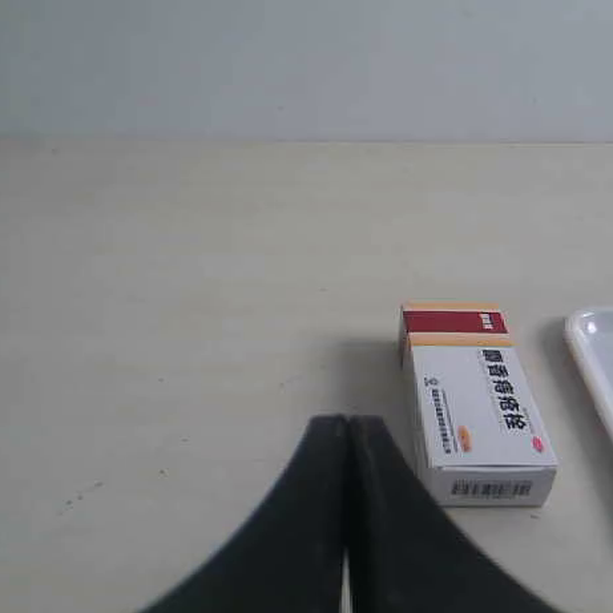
Any idea how wide the box at (x=478, y=406) is (cm)? Reply in plain English. -> 6 cm
Where along the depth axis is the box at (x=478, y=406), counting from the camera (cm)? Reply in plain English. -> Maybe 33 cm.
